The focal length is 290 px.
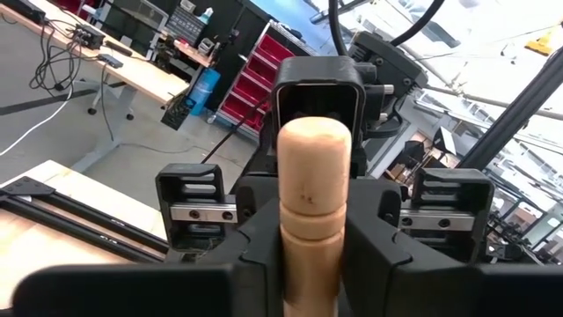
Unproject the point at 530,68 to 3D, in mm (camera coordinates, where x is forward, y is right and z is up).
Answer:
(3499, 3067, 1153)

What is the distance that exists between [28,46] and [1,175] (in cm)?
221.3

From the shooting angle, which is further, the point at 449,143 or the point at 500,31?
the point at 449,143

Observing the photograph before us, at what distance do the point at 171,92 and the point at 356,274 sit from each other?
81.70 inches

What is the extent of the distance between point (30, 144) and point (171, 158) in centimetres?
111.3

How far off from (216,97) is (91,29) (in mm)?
2777

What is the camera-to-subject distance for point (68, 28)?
1.66 m

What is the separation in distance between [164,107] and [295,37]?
331.9 cm

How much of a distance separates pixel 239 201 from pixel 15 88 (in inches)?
121.96

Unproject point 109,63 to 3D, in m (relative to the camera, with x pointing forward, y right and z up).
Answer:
(1.670, -1.031, 0.576)

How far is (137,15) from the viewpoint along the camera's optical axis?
2.59 m

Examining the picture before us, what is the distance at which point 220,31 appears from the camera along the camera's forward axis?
4350 millimetres

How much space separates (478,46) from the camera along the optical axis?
383.6 cm

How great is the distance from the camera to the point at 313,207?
69 millimetres

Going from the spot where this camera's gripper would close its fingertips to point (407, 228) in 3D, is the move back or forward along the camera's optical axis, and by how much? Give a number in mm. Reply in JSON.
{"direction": "forward", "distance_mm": 54}

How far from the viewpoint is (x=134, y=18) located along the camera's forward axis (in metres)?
2.59

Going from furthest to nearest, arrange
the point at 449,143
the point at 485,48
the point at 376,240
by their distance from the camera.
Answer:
the point at 449,143
the point at 485,48
the point at 376,240

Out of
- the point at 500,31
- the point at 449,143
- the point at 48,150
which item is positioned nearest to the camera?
the point at 48,150

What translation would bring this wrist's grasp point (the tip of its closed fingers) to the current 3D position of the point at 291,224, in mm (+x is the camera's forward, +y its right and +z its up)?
(-37, -8, 3)

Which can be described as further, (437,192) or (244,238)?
(437,192)

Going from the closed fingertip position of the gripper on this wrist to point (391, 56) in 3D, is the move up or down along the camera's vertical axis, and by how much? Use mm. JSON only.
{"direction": "up", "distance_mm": 94}

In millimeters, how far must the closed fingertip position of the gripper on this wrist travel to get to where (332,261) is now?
33

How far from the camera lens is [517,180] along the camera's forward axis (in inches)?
169.85

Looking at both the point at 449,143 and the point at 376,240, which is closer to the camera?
the point at 376,240

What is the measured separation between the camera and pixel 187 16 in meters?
4.31

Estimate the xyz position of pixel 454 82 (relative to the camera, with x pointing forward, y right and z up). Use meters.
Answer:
(4.642, 2.803, 1.295)

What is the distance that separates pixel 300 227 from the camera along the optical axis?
72 millimetres
